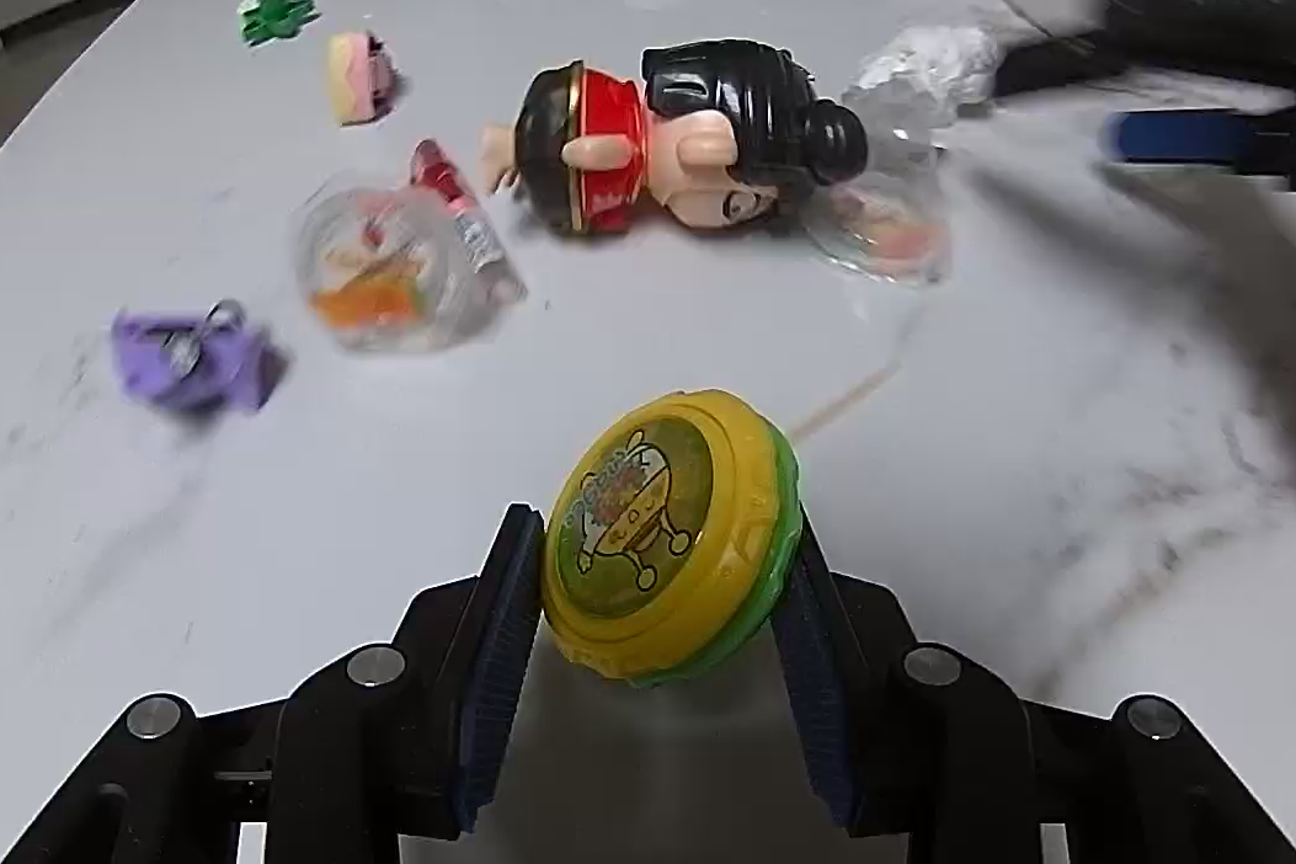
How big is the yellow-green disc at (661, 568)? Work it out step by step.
Real span ≈ 4.3 cm
Opposite edges: (622, 681), (724, 391)
Span in the image = sqrt((724 - 622)^2 + (681 - 391)^2) = 307 px
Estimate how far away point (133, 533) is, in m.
0.145
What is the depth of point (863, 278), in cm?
20.3
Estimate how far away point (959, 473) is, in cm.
16.0
